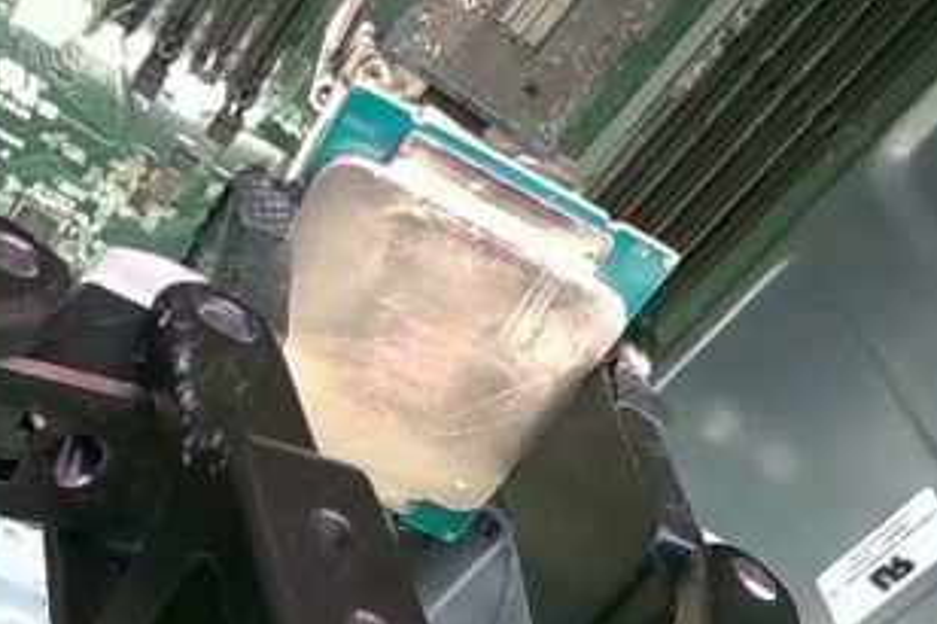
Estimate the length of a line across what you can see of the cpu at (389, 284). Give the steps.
Physical size ~ 4.1 cm
Edges: (292, 219), (563, 400)
Size in the image = sqrt((563 - 292)**2 + (400 - 219)**2) = 326 px
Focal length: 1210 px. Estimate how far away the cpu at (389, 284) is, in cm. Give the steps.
Distance = focal length * physical size / size in the image = 1210 * 4.1 / 326 = 15.2 cm
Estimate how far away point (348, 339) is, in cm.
14.6
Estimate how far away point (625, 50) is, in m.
0.29
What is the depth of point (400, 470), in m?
0.16
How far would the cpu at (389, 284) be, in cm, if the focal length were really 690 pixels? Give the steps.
Distance = focal length * physical size / size in the image = 690 * 4.1 / 326 = 8.7 cm
